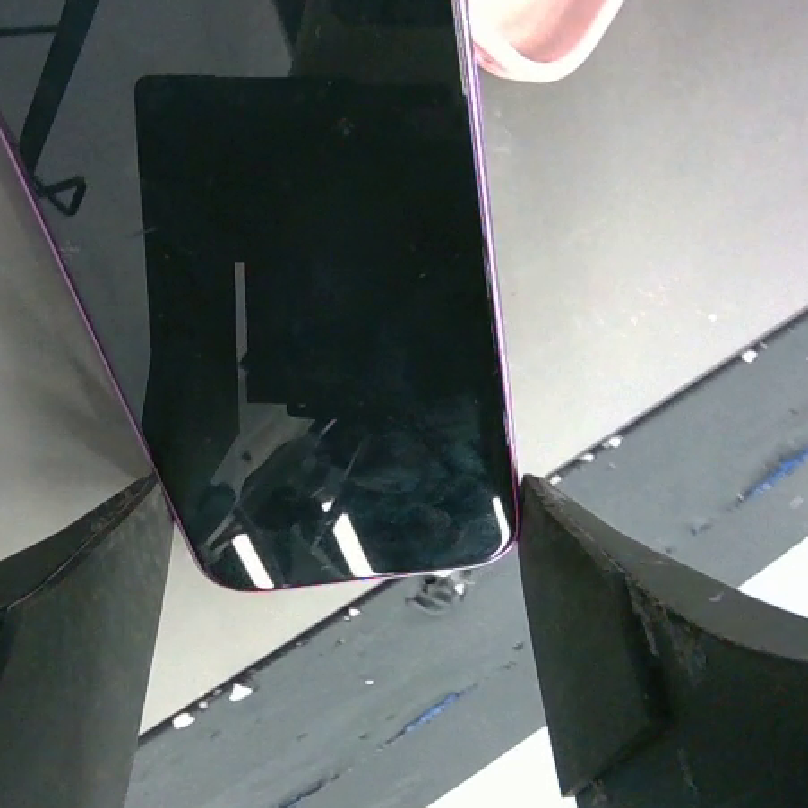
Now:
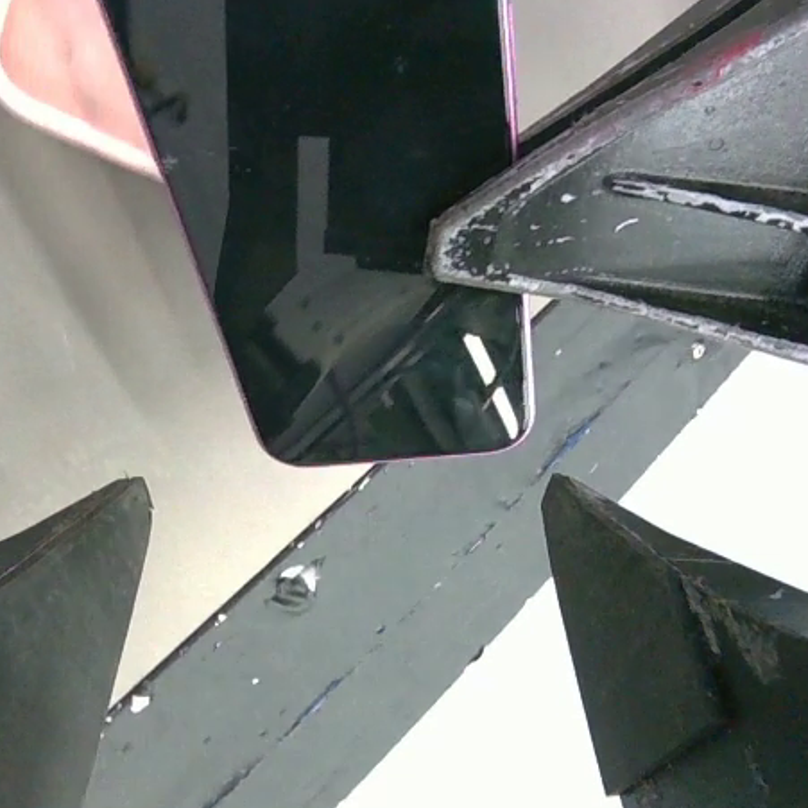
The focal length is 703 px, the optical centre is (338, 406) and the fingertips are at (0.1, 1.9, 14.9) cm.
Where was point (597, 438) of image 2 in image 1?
out of view
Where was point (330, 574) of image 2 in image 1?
[483, 580]
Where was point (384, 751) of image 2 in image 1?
[478, 767]
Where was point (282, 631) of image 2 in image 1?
[414, 634]
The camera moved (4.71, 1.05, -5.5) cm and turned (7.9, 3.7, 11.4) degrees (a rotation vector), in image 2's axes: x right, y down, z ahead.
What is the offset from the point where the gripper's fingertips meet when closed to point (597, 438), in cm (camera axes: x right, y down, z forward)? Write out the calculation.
In image 1: out of view, so can't triangulate
Depth: about 32.5 cm
Right of the camera = (x - centre x) * depth / focal length = (597 - 338) * 32.5 / 703 = 12.0 cm
Down from the camera = (y - centre y) * depth / focal length = (438 - 406) * 32.5 / 703 = 1.5 cm
From the fingertips = (right, down, depth) - fingertips = (12.0, 1.5, 32.5) - (0.1, 1.9, 14.9) = (11.9, -0.4, 17.6) cm
If I closed now, would that point be between the fingertips? no
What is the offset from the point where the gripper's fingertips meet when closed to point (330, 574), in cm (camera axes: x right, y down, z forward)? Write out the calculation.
In image 1: (483, 580)
Lens distortion: small
With the camera's turn undone = (483, 580) rotated by (-7.9, -3.7, -11.4) degrees = (484, 654)
Parallax in x = 484 - 330 = 154 px
Pixels from centre = 484 - 338 = 146 px
Depth = (focal length * move right - pixels from centre * move ahead) / parallax = (703 * 4.71 - 146 * (-5.5)) / 154 = (3311.13 - (-803)) / 154 = 4114.13 / 154 = 26.7 cm
Right of the camera = (x - centre x) * depth / focal length = (330 - 338) * 26.7 / 703 = -0.3 cm
Down from the camera = (y - centre y) * depth / focal length = (574 - 406) * 26.7 / 703 = 6.4 cm
From the fingertips = (right, down, depth) - fingertips = (-0.3, 6.4, 26.7) - (0.1, 1.9, 14.9) = (-0.4, 4.5, 11.8) cm
If I closed now, would that point be between the fingertips? no
